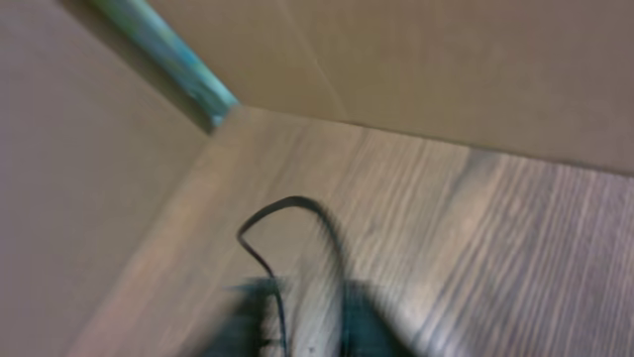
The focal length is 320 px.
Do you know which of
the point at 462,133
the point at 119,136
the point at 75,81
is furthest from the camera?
the point at 119,136

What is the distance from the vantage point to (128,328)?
40.3 cm

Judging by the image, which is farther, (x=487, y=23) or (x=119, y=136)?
(x=119, y=136)

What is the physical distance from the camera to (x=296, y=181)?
1.307 ft

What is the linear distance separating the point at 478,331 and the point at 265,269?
0.21m

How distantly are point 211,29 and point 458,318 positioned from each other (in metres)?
0.38

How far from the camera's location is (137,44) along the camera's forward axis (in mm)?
404

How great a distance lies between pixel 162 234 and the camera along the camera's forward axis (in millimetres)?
458

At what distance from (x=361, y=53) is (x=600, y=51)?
163mm

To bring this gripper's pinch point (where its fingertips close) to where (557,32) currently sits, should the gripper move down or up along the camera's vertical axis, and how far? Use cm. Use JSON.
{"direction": "up", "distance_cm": 12.0}

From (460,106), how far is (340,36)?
0.12 metres

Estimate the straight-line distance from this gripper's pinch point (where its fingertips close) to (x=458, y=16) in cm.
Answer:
20.2

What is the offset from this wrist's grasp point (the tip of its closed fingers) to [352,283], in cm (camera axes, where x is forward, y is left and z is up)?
(21.6, -3.7, -6.8)

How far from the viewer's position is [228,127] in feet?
1.67

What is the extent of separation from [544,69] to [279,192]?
0.941ft

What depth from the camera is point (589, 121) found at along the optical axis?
0.23 metres

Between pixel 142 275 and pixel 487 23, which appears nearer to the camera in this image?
pixel 487 23

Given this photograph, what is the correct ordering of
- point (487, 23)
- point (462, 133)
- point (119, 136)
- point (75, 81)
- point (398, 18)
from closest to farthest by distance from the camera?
1. point (487, 23)
2. point (398, 18)
3. point (462, 133)
4. point (75, 81)
5. point (119, 136)

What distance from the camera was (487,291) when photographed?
0.852 ft

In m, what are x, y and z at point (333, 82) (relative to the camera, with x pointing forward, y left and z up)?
(0.346, -0.020, 0.101)

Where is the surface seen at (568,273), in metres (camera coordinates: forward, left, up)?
(0.243, -0.193, -0.074)

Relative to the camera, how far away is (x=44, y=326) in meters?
0.39

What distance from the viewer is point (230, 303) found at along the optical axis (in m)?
0.36

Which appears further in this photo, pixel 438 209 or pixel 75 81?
pixel 75 81

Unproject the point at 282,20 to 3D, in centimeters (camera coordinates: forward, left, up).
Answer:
(29.3, 2.9, 14.3)

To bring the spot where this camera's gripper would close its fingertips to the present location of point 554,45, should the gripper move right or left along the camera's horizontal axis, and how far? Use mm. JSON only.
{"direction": "right", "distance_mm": 147}

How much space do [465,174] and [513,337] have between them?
0.14 meters
